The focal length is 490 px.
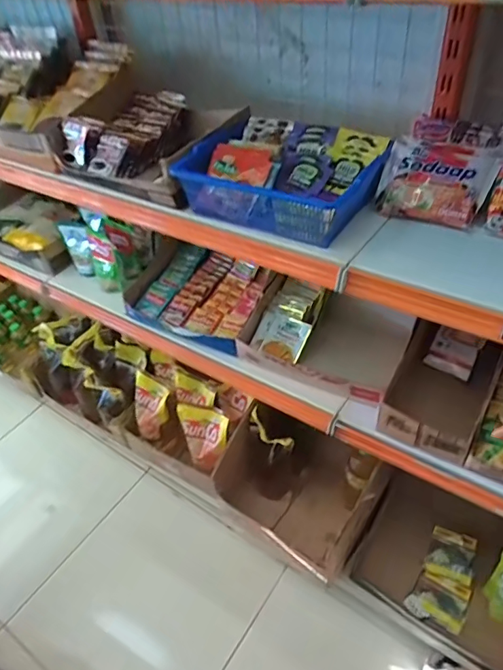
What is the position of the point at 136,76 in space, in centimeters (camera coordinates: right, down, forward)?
(-30.1, -67.6, 127.9)

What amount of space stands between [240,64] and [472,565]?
1.252 meters

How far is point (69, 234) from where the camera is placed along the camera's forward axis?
4.451 ft

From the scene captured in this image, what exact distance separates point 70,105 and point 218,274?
51.9 centimetres

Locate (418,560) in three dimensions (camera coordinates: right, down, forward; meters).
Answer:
(0.390, 0.526, 1.143)

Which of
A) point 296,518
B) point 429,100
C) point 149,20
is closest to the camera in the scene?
point 429,100

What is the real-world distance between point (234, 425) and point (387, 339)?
0.515 m

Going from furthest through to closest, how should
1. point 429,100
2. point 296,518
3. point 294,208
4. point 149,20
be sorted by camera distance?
point 296,518
point 149,20
point 429,100
point 294,208

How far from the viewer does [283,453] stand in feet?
4.029

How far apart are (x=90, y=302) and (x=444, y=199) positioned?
0.920 m

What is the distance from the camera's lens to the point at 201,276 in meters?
1.275

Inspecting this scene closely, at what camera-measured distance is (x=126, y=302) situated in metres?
1.199

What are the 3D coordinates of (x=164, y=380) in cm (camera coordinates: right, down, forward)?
(-24.2, 12.6, 136.6)

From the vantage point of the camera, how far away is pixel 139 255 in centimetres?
134.3

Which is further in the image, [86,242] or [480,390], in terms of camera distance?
[86,242]

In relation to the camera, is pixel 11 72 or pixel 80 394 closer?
pixel 11 72

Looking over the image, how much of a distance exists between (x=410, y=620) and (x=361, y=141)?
39.56 inches

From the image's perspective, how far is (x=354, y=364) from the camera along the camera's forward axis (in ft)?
3.718

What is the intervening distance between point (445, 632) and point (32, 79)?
1.592 m

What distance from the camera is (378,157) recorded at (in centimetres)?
77.3

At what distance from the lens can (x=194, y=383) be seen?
1.322 m

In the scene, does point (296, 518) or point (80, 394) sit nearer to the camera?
point (296, 518)

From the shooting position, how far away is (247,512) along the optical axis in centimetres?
128.5
